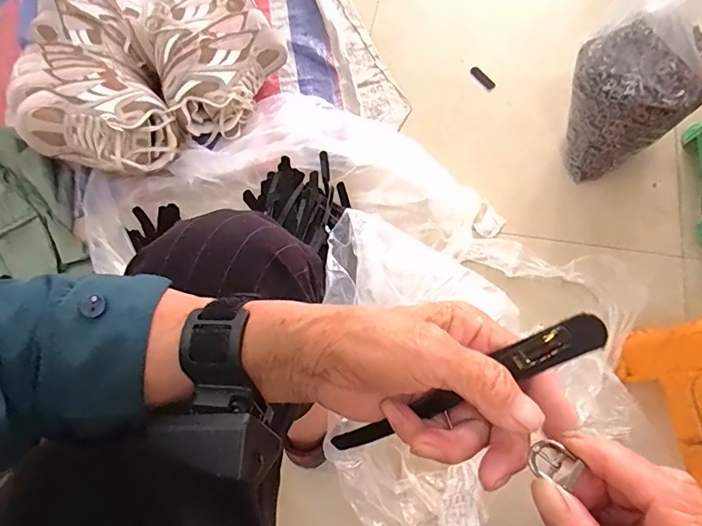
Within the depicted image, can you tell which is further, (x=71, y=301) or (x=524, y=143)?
(x=524, y=143)

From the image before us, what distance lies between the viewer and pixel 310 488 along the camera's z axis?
0.65 m

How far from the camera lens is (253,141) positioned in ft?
2.59

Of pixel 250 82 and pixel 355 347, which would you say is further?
pixel 250 82

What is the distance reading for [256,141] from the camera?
0.79 metres

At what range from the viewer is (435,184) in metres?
0.81

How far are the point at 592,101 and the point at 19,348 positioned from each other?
787mm

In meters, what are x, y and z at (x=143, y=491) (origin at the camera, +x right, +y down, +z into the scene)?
(-0.136, 0.150, 0.292)

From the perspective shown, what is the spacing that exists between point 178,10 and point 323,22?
30.0cm

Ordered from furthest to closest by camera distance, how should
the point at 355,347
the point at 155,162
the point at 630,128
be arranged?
the point at 155,162 → the point at 630,128 → the point at 355,347

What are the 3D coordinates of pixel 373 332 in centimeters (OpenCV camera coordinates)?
(1.0, 3.0, 19.4)

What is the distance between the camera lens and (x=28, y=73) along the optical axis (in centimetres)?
79.3

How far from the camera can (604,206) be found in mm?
792

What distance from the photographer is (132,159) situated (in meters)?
0.80

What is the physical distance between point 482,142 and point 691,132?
0.35m

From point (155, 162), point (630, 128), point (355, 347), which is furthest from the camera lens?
point (155, 162)

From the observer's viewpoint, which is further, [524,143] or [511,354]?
[524,143]

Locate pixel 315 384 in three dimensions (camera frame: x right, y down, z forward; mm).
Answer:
(-17, 60, 219)

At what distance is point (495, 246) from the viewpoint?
0.76 meters

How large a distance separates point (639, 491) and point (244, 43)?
872mm

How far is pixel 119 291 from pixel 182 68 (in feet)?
2.19

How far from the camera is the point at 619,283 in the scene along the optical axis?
0.69 metres

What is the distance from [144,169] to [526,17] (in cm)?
86.1
